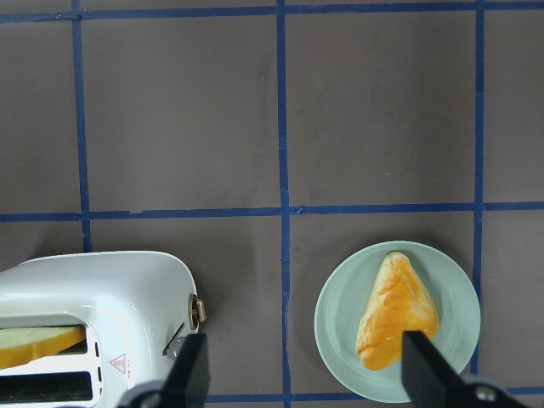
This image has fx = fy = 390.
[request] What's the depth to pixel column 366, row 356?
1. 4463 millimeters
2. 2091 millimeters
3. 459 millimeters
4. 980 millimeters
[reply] 3.
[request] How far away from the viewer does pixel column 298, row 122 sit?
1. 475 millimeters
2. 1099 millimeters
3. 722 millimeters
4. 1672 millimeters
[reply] 1.
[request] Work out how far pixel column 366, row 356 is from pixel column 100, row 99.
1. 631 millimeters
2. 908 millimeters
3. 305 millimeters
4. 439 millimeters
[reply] 4.
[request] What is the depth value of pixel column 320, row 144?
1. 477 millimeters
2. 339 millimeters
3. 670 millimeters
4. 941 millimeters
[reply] 1.
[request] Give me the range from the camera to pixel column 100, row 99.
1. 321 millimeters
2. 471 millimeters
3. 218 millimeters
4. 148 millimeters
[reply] 2.
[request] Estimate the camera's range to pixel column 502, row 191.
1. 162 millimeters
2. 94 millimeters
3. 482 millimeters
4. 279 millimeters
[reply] 3.
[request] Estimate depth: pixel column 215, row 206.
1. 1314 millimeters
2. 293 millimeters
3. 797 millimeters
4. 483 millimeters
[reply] 4.
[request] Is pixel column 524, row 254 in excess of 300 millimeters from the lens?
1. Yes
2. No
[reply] 1.
